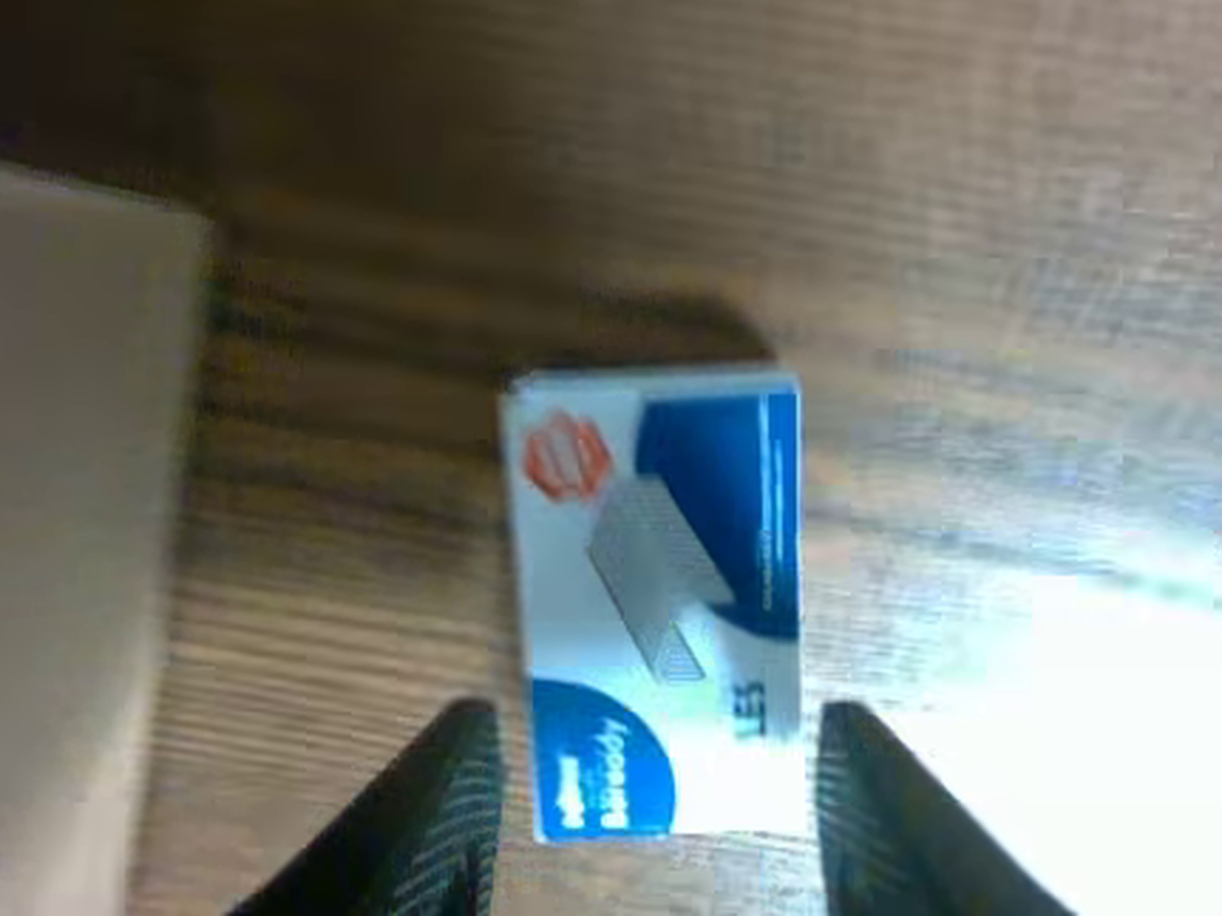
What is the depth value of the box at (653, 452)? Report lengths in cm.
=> Roughly 9.5 cm.
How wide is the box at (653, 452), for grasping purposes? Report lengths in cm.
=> Roughly 2.9 cm.
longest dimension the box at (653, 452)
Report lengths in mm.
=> Roughly 51 mm.
